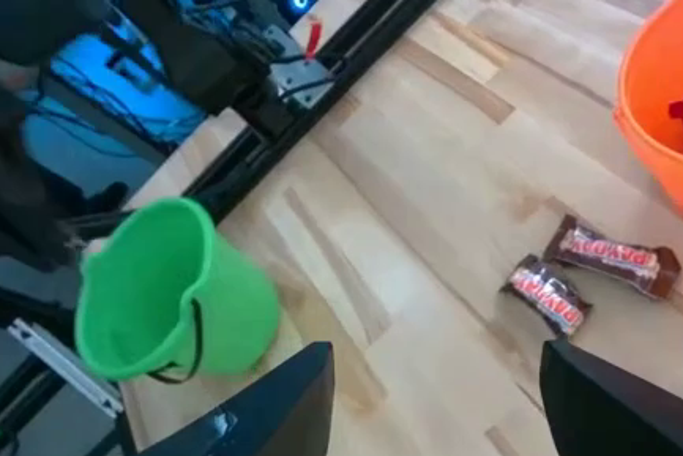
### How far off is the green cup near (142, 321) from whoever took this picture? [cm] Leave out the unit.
50.8

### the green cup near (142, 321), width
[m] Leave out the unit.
0.172

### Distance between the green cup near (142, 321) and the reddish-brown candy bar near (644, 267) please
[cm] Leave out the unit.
45.6

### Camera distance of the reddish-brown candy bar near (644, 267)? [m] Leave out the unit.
0.362

